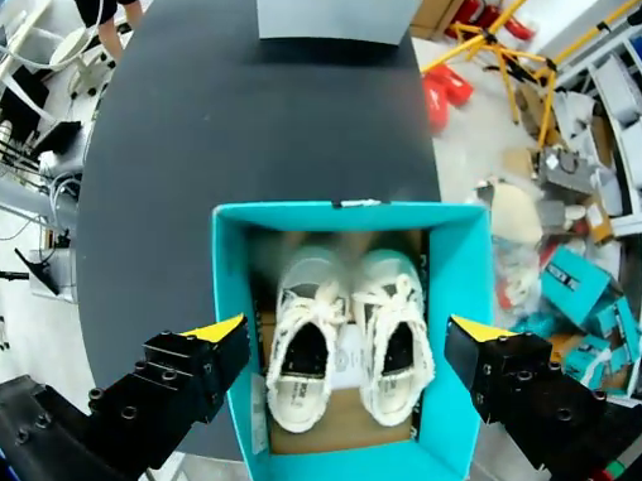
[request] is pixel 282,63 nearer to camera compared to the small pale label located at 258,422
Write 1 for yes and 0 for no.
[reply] 0
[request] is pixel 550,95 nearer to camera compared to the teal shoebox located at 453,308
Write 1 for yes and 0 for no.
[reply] 0
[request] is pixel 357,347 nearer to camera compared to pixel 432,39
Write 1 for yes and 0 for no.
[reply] 1
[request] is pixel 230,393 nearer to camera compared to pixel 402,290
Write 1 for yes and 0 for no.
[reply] 1
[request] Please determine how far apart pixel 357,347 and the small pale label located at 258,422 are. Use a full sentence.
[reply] The estimated distance from the small pale label located at 258,422 to pixel 357,347 is 18.5 cm.
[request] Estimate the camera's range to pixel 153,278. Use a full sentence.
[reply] The camera sees pixel 153,278 at a depth of 36.6 cm.
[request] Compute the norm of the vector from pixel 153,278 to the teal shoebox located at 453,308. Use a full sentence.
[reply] In the real scene, pixel 153,278 and the teal shoebox located at 453,308 are separated by 44.4 cm, point to point.
